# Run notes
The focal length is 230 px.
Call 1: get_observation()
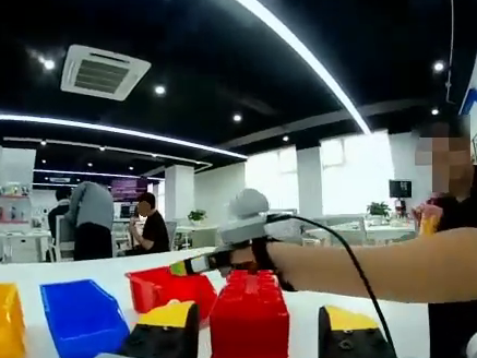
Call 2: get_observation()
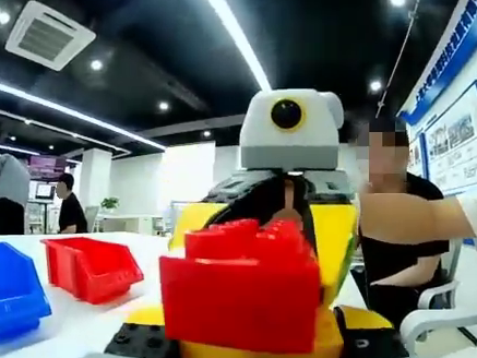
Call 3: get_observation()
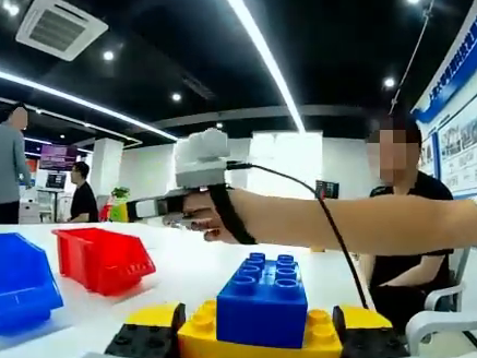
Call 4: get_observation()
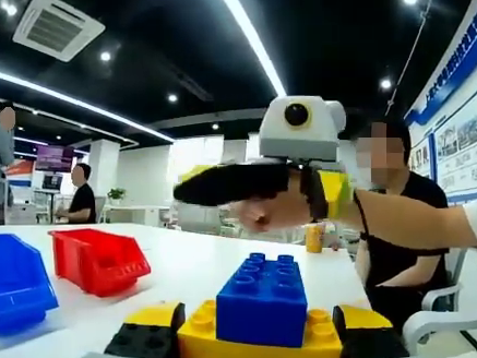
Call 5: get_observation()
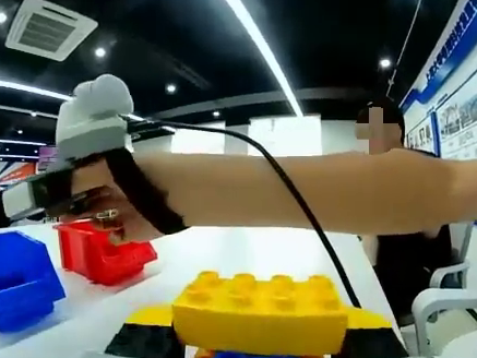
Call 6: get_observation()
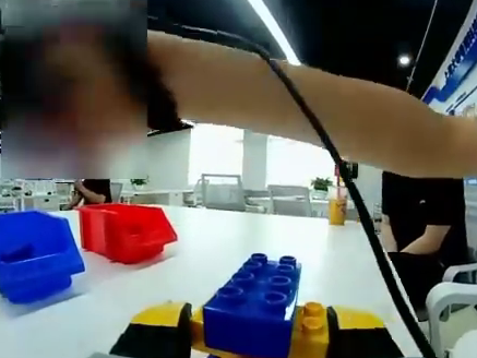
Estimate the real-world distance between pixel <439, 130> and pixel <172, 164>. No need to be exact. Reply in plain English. The distance is about 5.3 meters.
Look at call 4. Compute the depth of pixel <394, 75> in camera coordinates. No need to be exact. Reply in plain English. Maybe 2.4 meters.
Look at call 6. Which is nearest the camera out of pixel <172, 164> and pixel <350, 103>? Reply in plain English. Pixel <350, 103> is nearer the lens.
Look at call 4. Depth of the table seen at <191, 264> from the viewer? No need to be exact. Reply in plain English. The camera is 0.5 meters from the table seen at <191, 264>.
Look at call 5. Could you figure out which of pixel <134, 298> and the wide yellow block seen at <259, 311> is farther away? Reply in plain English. I'd go with pixel <134, 298>.
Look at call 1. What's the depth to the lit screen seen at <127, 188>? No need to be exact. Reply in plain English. 3.2 meters, roughly.
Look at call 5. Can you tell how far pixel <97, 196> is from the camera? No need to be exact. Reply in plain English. It's about 0.2 meters away.
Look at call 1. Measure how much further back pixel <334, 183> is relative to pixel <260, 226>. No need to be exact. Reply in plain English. 4.0 meters farther.
